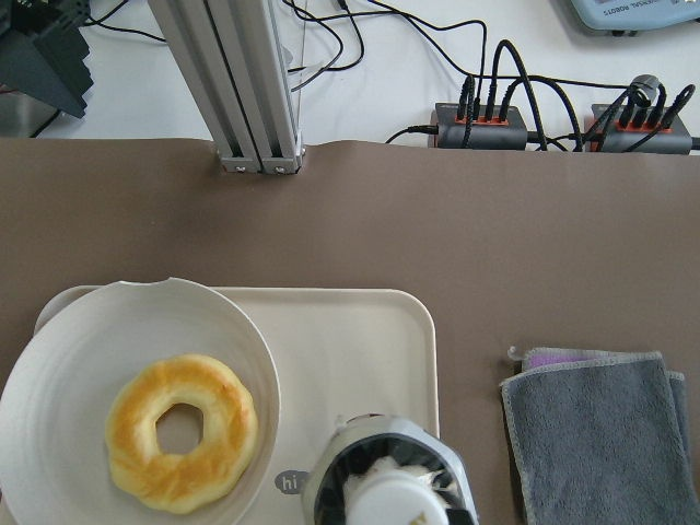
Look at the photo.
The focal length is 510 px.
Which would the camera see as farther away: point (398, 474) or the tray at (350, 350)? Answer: The tray at (350, 350)
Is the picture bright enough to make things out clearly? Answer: Yes, the scene is evenly lit and the main objects are easy to see.
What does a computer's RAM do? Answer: Temporarily stores data being used
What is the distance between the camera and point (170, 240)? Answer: 42.0 cm
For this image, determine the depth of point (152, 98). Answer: 58.5 cm
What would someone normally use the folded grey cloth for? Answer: Wiping or drying things
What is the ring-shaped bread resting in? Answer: A round white bowl
